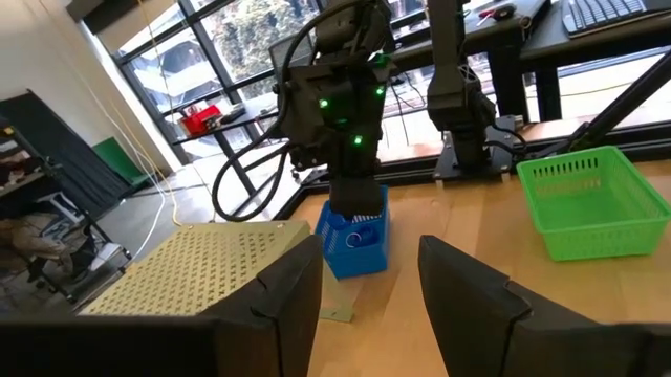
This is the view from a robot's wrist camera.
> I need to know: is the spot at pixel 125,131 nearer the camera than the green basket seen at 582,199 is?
nope
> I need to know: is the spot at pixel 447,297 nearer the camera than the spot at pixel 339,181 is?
yep
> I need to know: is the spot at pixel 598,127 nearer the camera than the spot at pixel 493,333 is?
nope
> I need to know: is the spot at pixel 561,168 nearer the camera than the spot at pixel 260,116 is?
yep
